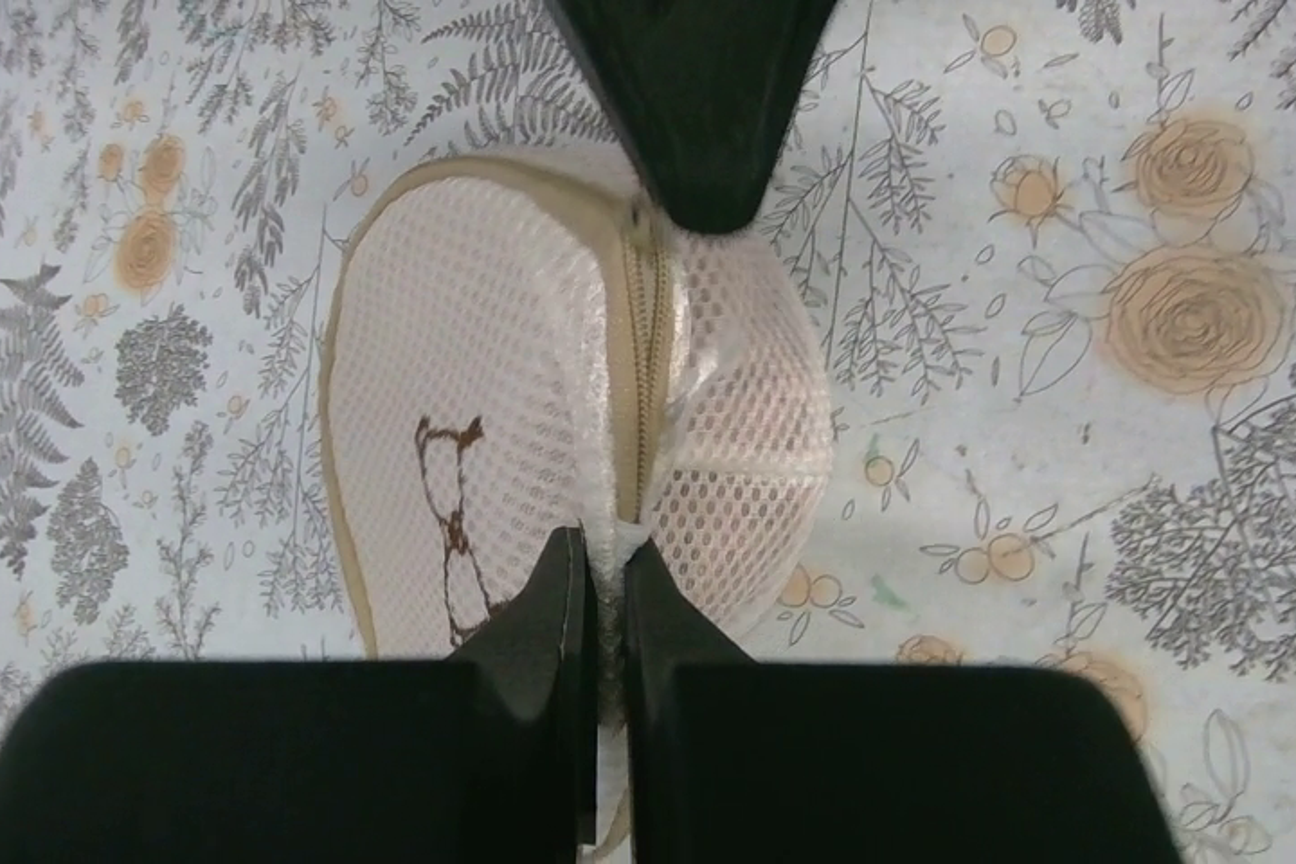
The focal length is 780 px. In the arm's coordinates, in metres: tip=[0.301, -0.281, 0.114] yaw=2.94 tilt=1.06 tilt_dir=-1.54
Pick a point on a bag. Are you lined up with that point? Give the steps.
Bag: pixel (571, 369)
Going straight down, the gripper lands at: (739, 542)
Offset right in the image ≈ 0.001 m
Offset up in the image ≈ 0.029 m
Image right, in the arm's axes = (cos(yaw), sin(yaw)) = (cos(2.94), sin(2.94)) = (-0.980, 0.200)
Image up, in the arm's axes = (-sin(yaw), cos(yaw)) = (-0.200, -0.980)
Move = offset right * image right + offset up * image up = 0.001 * (-0.980, 0.200) + 0.029 * (-0.200, -0.980) = (-0.007, -0.028) m
Goal = tip + move = (0.301, -0.281) + (-0.007, -0.028) = (0.294, -0.309) m
Length of the move = sqrt((-0.007)^2 + (-0.028)^2) = 0.029 m
Lined up (within 0.02 m)? 0.029 >= 0.02, so no
